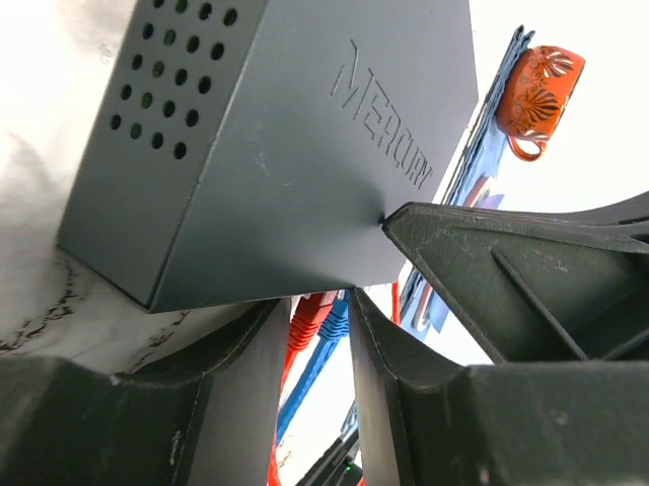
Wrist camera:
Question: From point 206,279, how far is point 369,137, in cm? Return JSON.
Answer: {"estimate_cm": 5.5}

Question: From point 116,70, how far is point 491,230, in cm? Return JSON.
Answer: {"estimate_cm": 11.5}

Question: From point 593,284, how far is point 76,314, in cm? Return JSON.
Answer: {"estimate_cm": 15.2}

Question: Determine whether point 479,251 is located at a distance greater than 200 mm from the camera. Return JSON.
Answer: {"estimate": false}

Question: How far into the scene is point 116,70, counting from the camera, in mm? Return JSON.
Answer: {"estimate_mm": 63}

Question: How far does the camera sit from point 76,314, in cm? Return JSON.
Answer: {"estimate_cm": 7.6}

